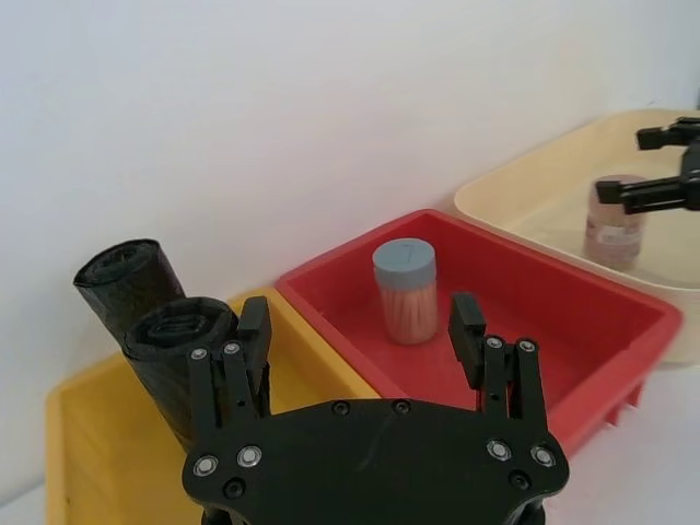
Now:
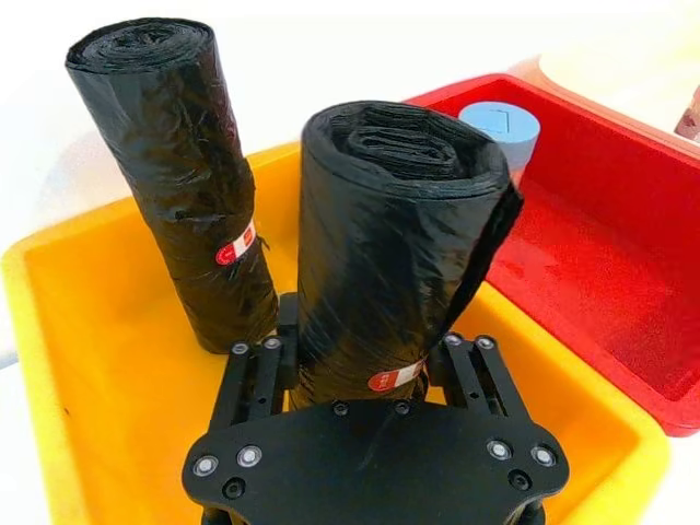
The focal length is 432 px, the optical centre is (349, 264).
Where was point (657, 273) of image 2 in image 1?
[565, 360]
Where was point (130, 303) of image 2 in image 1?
[137, 423]
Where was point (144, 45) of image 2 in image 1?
[119, 262]
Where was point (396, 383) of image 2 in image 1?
hidden
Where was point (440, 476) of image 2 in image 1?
on the gripper
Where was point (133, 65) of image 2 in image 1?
[111, 276]
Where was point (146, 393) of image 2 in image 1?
[140, 493]
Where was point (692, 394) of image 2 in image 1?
hidden
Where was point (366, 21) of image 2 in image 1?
[295, 200]
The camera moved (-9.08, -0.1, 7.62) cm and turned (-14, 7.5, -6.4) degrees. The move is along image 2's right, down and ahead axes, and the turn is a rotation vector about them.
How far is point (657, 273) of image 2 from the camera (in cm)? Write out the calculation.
Same point in image 1: (565, 360)
Lens distortion: small
Corrected for the turn = (565, 360) rotated by (14, -7.5, 6.4) degrees = (488, 269)
Disparity in x = 488 − 657 = -169 px
Pixels from centre = 488 − 349 = 139 px
Depth = (focal length × move right − pixels from centre × move ahead) ÷ disparity = (432 × (-9.08) − 139 × 7.62) ÷ (-169) = (-3922.56 − 1059.18) ÷ (-169) = -4981.74 ÷ (-169) = 29.5 cm
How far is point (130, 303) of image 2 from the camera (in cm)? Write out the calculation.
Same point in image 1: (137, 423)
Lens distortion: small
Corrected for the turn = (137, 423) rotated by (14, -7.5, 6.4) degrees = (64, 291)
Disparity in x = 64 − 130 = -66 px
Pixels from centre = 64 − 349 = -285 px
Depth = (focal length × move right − pixels from centre × move ahead) ÷ disparity = (432 × (-9.08) − (-285) × 7.62) ÷ (-66) = (-3922.56 − (-2171.7)) ÷ (-66) = -1750.86 ÷ (-66) = 26.5 cm
